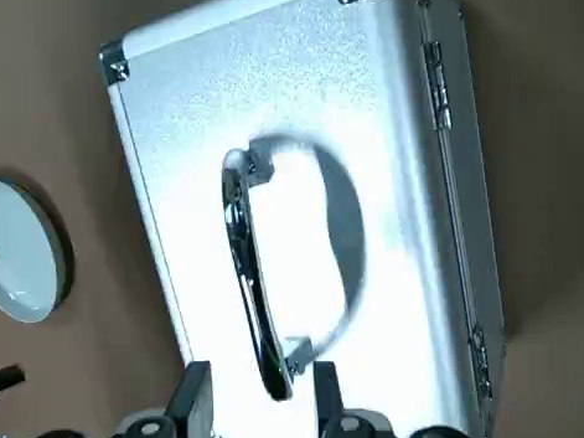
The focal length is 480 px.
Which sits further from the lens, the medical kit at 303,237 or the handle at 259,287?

The medical kit

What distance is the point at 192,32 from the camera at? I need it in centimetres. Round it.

21cm

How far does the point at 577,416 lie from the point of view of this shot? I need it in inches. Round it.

13in

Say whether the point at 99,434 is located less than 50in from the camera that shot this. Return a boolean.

True

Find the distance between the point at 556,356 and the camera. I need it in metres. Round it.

0.33m

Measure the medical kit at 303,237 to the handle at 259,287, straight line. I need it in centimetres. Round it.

4cm

